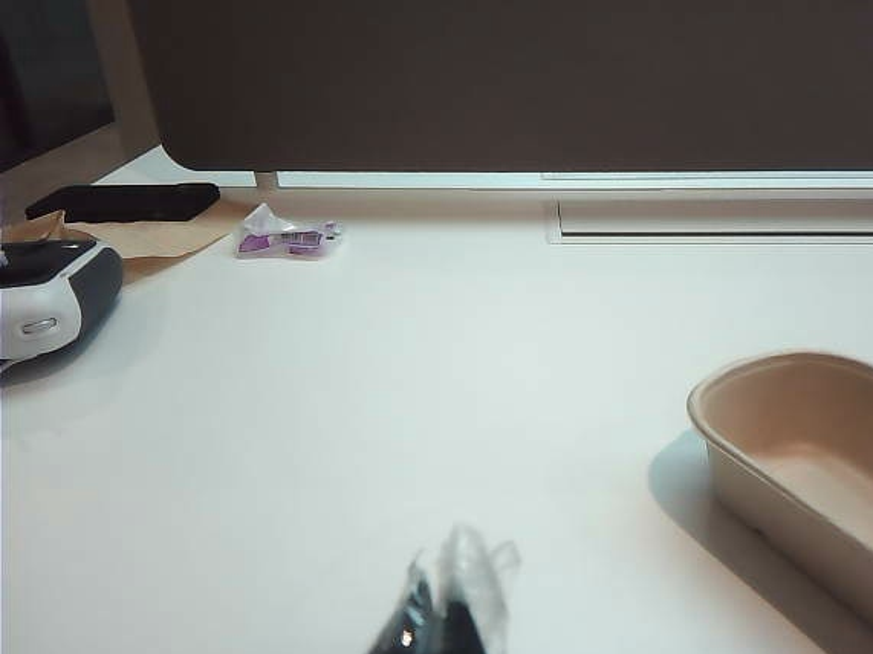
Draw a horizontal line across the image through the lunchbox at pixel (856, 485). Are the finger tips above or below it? below
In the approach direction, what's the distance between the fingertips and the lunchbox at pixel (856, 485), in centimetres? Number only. 19.5
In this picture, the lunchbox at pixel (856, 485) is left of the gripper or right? right
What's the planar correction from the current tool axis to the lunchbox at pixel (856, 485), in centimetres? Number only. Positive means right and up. 17.8, -14.8
